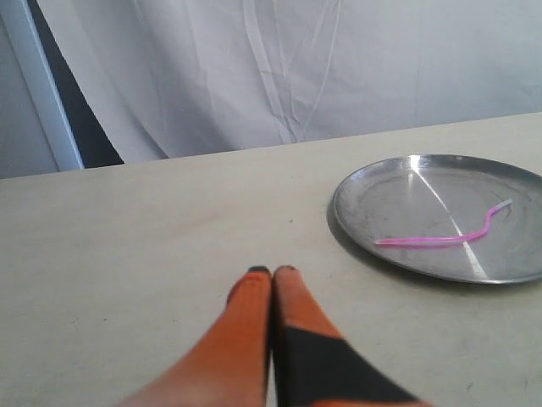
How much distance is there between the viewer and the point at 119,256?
467mm

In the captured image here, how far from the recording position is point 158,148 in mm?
879

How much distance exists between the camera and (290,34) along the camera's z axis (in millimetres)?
759

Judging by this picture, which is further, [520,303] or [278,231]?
[278,231]

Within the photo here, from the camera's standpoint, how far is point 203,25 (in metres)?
0.746

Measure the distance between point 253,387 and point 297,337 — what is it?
1.9cm

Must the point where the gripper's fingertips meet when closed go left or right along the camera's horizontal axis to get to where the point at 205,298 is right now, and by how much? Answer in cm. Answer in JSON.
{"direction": "left", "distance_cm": 6.2}

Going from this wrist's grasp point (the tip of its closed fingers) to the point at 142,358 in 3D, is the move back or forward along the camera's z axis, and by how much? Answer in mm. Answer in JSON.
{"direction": "forward", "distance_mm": 218}

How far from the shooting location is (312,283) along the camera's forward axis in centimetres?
39.4

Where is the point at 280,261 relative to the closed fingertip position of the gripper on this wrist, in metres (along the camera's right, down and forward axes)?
(0.010, 0.048, 0.311)

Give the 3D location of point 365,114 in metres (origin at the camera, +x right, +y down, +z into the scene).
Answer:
(0.192, -0.140, 0.837)

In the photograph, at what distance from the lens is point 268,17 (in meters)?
0.745

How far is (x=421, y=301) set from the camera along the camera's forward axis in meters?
0.361

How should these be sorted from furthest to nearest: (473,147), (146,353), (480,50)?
(480,50), (473,147), (146,353)

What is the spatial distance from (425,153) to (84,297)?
1.615ft

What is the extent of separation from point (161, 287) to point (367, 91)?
0.574m

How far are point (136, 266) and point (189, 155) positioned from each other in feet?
1.486

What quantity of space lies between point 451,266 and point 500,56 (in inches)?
22.64

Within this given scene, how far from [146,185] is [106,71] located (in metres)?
0.300

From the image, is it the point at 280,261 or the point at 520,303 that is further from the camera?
the point at 280,261

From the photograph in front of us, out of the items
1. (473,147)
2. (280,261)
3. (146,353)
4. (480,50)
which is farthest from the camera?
(480,50)

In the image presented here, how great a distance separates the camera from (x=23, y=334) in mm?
374

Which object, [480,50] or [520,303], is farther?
[480,50]

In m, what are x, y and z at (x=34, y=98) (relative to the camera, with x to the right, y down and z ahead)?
(-0.477, -0.174, 0.855)

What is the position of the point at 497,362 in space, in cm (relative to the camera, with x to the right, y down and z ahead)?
(16.4, 12.7, 30.2)

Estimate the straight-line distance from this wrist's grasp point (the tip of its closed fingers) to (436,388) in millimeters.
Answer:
229

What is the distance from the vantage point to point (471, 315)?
0.343m
